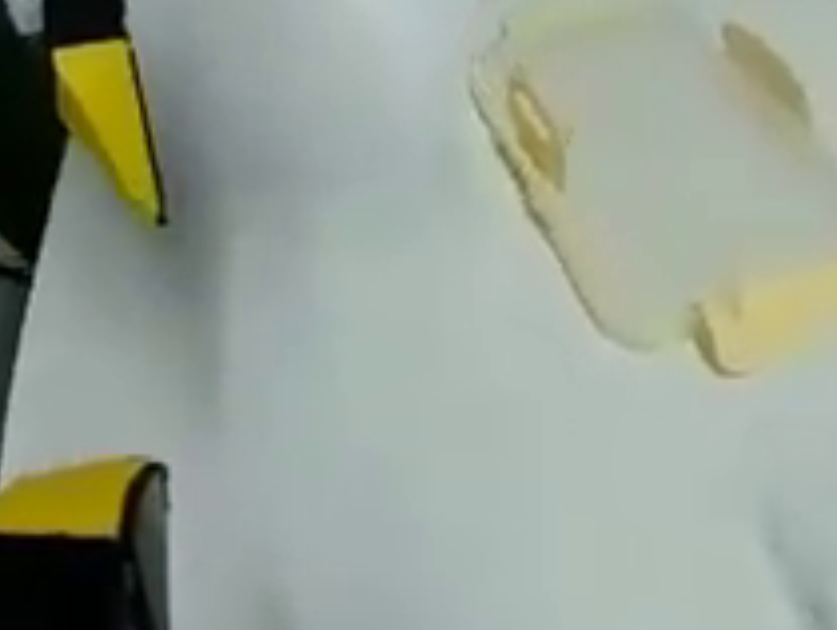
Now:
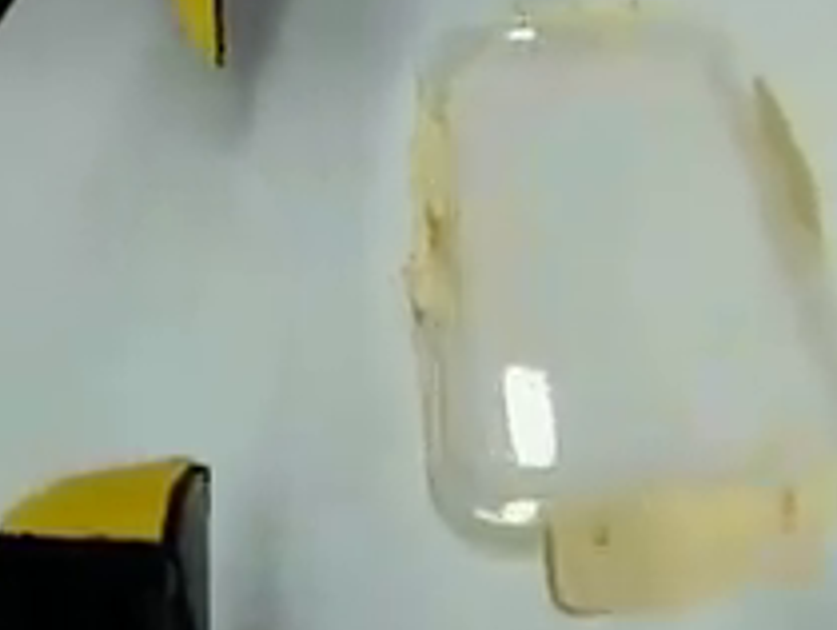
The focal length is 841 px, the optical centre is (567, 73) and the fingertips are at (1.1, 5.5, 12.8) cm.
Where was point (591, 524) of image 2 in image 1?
[727, 301]
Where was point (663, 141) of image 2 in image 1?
[664, 82]
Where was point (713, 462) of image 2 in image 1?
[776, 259]
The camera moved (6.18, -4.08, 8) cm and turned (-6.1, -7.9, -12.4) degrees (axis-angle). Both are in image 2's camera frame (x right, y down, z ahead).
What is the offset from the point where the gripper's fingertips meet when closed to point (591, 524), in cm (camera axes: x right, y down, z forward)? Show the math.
In image 1: (727, 301)
Lens distortion: too large to triangulate
Estimated depth ≈ 16.7 cm
Right of the camera ≈ 0.5 cm
Down from the camera ≈ 10.0 cm
Offset = (right, down, depth) - fingertips = (0.5, 10.0, 16.7) - (1.1, 5.5, 12.8) = (-0.6, 4.5, 3.9) cm
Between the fingers? no
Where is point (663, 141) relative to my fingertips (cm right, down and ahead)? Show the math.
In image 1: (664, 82)
Lens distortion: small
With the camera's turn undone = (664, 82) rotated by (6.1, 7.9, 12.4) degrees = (789, 26)
Shift in x = 789 - 663 = 126 px
Pixels from centre = 789 - 567 = 222 px
Depth = (focal length * move right - pixels from centre * move ahead) / shift = (841 * 6.18 - 222 * 8) / 126 = (5197.38 - 1776) / 126 = 3421.38 / 126 = 27.2 cm
Right of the camera = (x - centre x) * depth / focal length = (663 - 567) * 27.2 / 841 = 3.1 cm
Down from the camera = (y - centre y) * depth / focal length = (141 - 73) * 27.2 / 841 = 2.2 cm
Offset = (right, down, depth) - fingertips = (3.1, 2.2, 27.2) - (1.1, 5.5, 12.8) = (2.0, -3.3, 14.4) cm
Between the fingers? no
